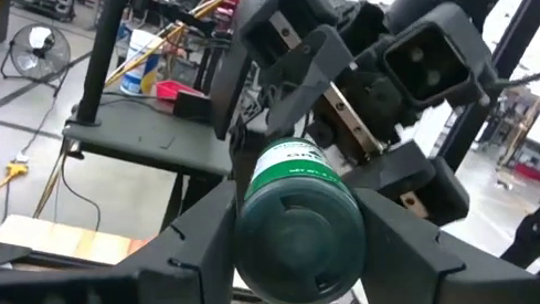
<question>Tell me: the spot at x=425, y=106 or the spot at x=366, y=11, which is nearer the camera?</question>
<answer>the spot at x=425, y=106</answer>
<question>Compute the depth of the spot at x=187, y=218 in camera coordinates. Answer in mm.</question>
<answer>79 millimeters</answer>
<question>Give the depth of the spot at x=90, y=124 relative to the camera. Answer in mm.</question>
<answer>950 millimeters</answer>
<question>How far back from the lens is the spot at x=125, y=222 in mm?</question>
<answer>2158 millimeters</answer>
<question>For this photo, is the spot at x=64, y=88 or the spot at x=316, y=224 closer to the camera?</question>
<answer>the spot at x=316, y=224</answer>
